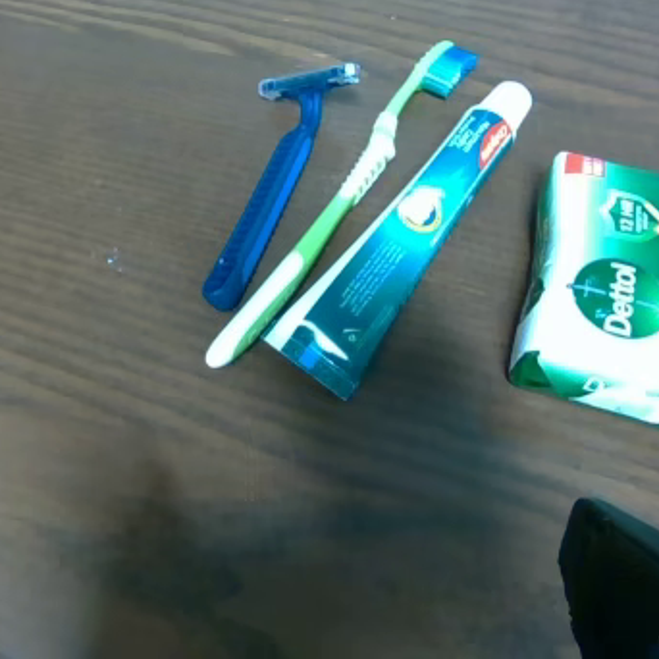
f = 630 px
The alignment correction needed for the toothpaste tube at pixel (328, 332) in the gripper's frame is 26 mm to the right and 21 mm down.
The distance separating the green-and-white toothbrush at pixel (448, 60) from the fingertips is 240 mm.
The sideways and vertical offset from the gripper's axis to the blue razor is 23 mm to the right and 41 mm up.
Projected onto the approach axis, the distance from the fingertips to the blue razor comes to 214 mm.
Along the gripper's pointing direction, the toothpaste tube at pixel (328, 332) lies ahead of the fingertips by 105 mm.
